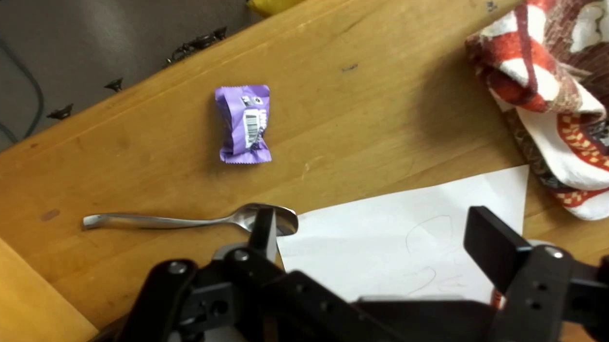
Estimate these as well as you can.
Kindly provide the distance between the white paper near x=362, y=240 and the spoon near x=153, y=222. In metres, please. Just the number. 0.220
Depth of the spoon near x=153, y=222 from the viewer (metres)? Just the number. 0.353
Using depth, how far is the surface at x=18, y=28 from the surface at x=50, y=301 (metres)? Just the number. 0.894
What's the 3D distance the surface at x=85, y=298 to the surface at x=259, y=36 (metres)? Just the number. 0.340
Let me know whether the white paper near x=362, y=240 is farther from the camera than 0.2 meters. yes
